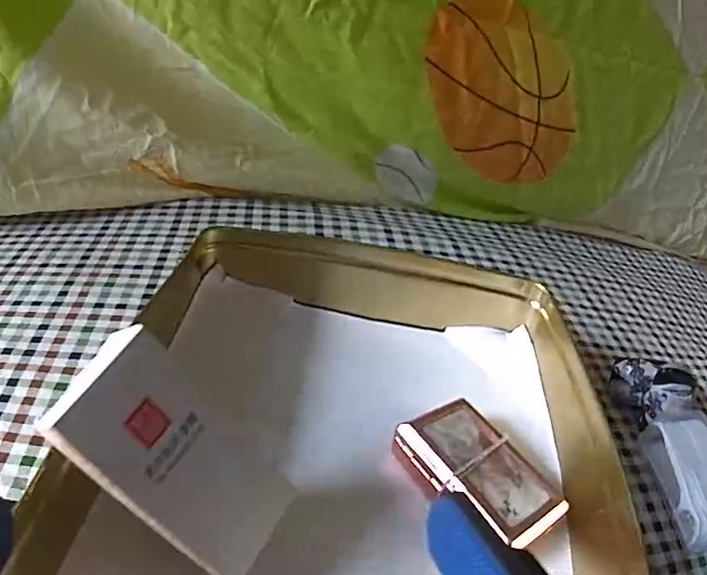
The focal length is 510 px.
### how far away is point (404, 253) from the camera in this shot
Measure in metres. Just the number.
0.280

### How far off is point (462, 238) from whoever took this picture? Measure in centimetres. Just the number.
42.7

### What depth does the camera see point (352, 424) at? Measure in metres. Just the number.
0.222

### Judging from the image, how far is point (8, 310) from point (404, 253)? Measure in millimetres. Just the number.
238

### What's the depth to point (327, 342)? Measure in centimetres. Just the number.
26.7

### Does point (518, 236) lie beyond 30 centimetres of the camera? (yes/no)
Yes.

